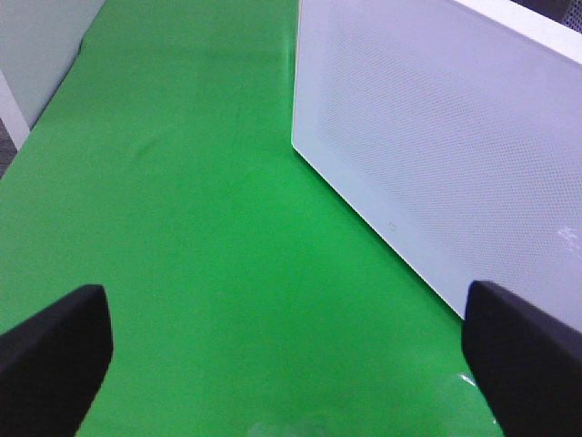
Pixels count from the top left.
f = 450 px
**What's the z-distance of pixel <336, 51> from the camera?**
I'd estimate 15.7 inches.

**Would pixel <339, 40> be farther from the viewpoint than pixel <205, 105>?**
nope

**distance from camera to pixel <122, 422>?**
12.8 inches from the camera.

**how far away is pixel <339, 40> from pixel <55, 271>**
Approximately 12.9 inches.

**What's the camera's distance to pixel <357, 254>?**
Pixel <357, 254> sits about 16.9 inches away.

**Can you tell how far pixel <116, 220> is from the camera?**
17.9 inches from the camera.

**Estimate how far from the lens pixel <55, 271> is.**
Close to 16.2 inches.

